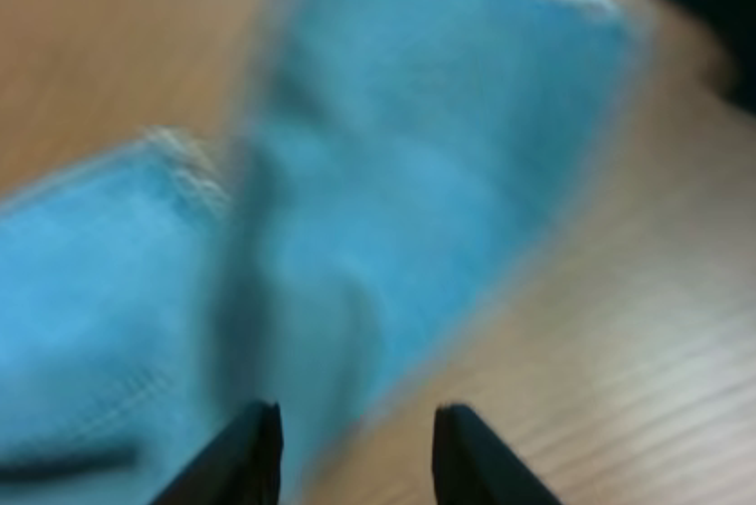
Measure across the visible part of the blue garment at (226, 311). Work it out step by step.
Physical span ≈ 19.0 cm
Edges: (97, 158), (334, 439)
Span in pixels = √((334 - 97)² + (439 - 158)²) = 368 px
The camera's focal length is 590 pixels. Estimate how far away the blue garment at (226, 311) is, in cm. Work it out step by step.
Depth = focal length · physical span / span in pixels = 590 · 19.0 / 368 = 30.5 cm
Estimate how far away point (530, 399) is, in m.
0.26
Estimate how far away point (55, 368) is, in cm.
35.9
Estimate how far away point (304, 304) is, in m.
0.29
